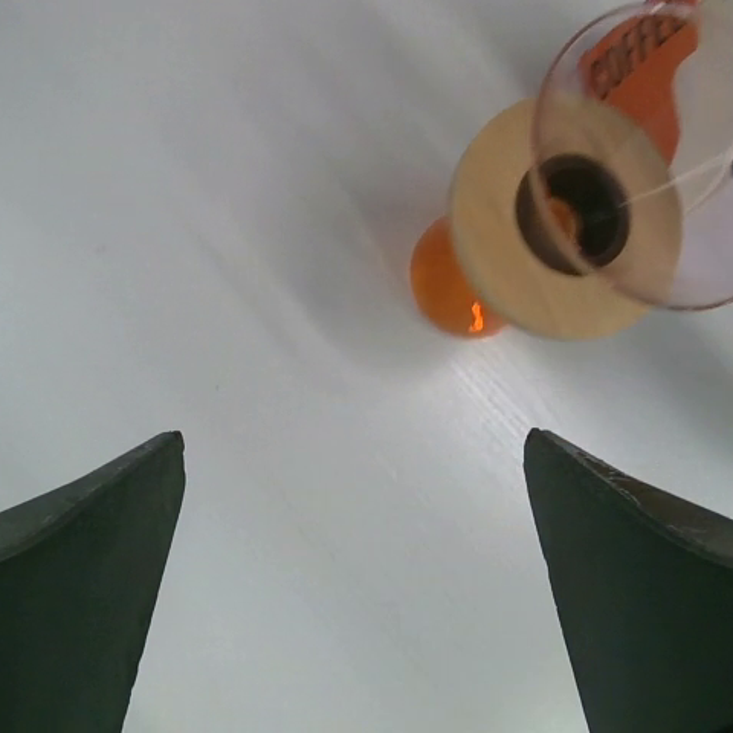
The left-right offset of the orange label with respect to the end effector is 137 mm right.
Projected onto the approach axis, the distance from the fingertips to the orange label comes to 223 mm.
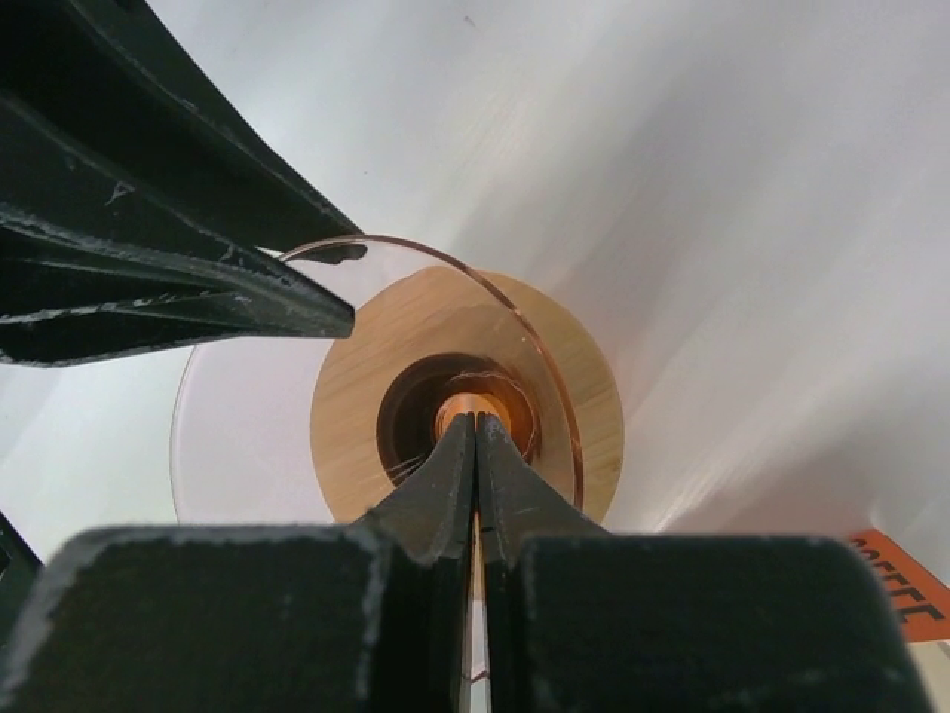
The left-right offset of the orange label with respect to the end effector is 155 mm right.
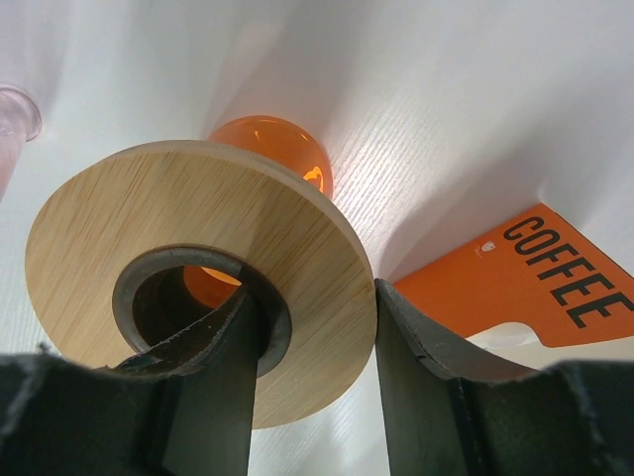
The left-right offset of the orange label seen at (531, 272) with respect to the end effector is 116 mm right.
